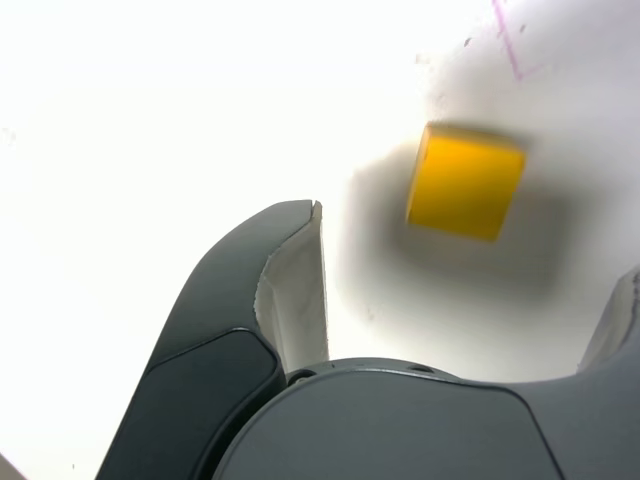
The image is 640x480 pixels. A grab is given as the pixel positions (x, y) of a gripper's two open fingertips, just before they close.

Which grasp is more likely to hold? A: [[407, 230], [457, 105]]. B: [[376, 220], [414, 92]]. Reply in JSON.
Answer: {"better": "A", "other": "slips"}

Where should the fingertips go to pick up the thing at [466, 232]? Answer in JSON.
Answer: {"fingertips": [[393, 166], [525, 191]]}

